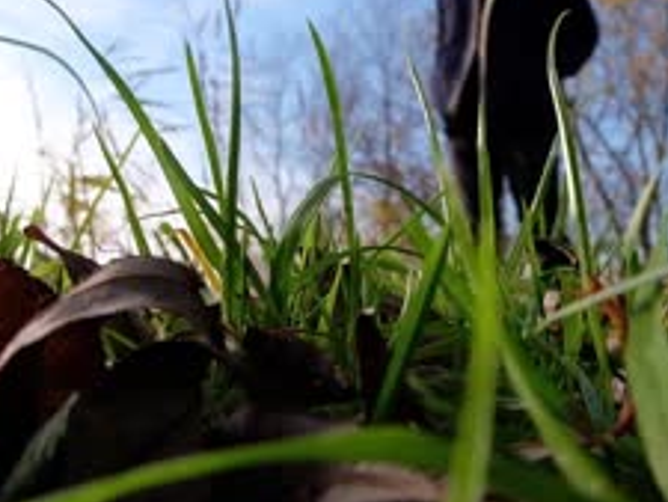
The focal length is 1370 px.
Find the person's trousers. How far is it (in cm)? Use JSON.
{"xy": [512, 176], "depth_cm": 488.5}
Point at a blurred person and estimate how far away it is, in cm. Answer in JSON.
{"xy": [506, 54], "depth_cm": 481.3}
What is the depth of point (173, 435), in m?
1.574
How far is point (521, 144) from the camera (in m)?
5.013
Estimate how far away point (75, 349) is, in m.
1.594
